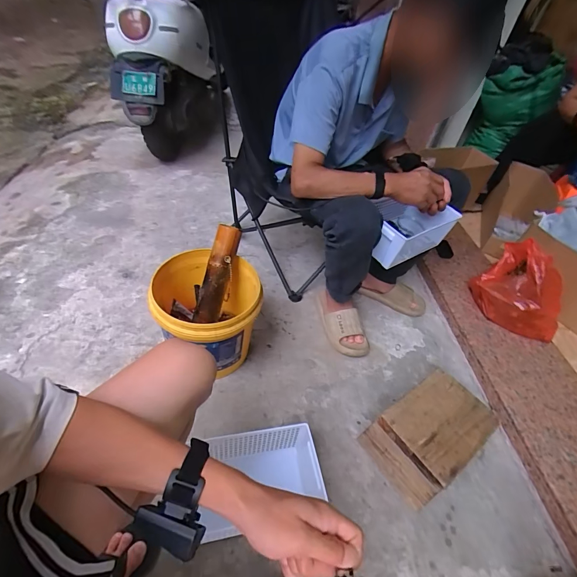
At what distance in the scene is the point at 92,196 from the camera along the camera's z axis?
130.6 cm

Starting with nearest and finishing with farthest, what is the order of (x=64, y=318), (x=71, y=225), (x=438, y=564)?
1. (x=438, y=564)
2. (x=64, y=318)
3. (x=71, y=225)

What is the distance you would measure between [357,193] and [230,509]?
0.693m

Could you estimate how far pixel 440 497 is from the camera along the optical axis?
0.756 metres

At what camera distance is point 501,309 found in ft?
3.380

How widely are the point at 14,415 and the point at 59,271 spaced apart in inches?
35.09

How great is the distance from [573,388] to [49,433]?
1182mm

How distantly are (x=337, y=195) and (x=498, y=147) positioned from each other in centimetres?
144.5

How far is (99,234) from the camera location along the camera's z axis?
1168 millimetres

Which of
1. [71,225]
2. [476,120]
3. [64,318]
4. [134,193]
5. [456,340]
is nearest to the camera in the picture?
[64,318]

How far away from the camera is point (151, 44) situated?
1.128 m

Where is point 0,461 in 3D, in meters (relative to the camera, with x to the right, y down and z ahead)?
(-0.251, 0.151, 0.294)

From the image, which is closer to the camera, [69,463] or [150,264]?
[69,463]

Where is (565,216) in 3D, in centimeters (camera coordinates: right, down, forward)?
(93.4, -24.4, 113.7)

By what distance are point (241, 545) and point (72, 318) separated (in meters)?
0.722

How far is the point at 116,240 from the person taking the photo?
115.9 cm

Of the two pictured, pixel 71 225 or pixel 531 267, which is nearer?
pixel 531 267

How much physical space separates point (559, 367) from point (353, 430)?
0.649 metres

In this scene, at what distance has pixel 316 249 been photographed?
4.283ft

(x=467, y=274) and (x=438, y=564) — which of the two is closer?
(x=438, y=564)

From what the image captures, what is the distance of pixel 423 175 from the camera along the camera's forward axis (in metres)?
0.808

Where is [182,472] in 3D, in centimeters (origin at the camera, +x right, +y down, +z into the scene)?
(-10.7, 18.6, 34.0)

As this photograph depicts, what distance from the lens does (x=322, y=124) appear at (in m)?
0.834
